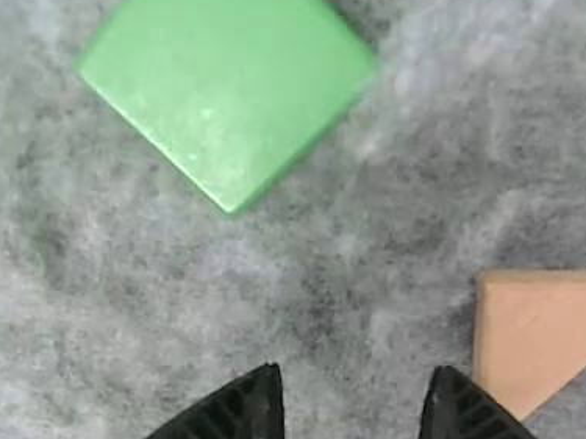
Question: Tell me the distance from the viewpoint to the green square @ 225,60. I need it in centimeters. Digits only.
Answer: 11.3

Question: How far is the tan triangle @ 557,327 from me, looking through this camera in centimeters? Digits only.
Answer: 12.1

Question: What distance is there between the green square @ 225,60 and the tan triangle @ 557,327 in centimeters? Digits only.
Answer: 7.2

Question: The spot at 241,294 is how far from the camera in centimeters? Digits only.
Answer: 13.1

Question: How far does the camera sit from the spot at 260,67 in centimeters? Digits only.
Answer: 11.3

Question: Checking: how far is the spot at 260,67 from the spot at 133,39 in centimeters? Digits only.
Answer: 2.0

